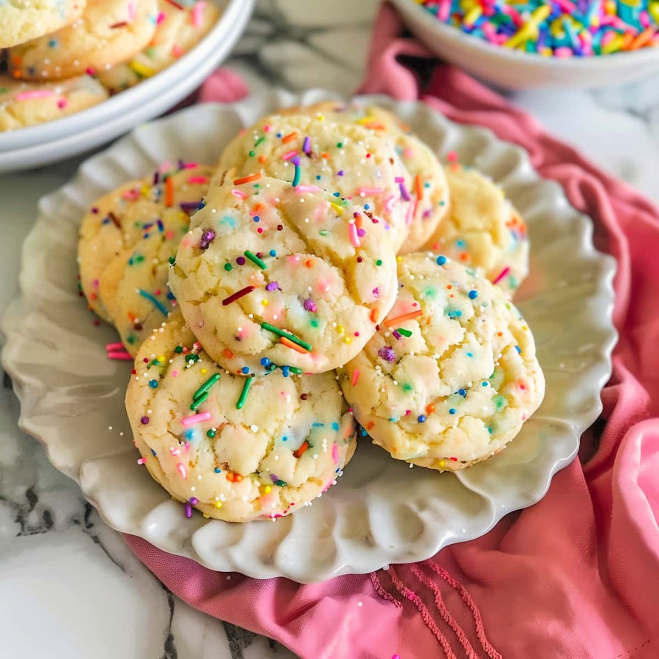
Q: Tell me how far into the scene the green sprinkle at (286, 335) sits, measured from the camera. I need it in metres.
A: 0.332 metres
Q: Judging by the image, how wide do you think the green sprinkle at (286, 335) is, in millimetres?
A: 2 millimetres
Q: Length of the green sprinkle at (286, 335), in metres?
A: 0.017 metres
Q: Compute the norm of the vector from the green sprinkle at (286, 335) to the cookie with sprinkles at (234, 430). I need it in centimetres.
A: 3.6 centimetres
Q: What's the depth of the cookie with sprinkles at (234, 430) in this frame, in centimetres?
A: 34.1 centimetres
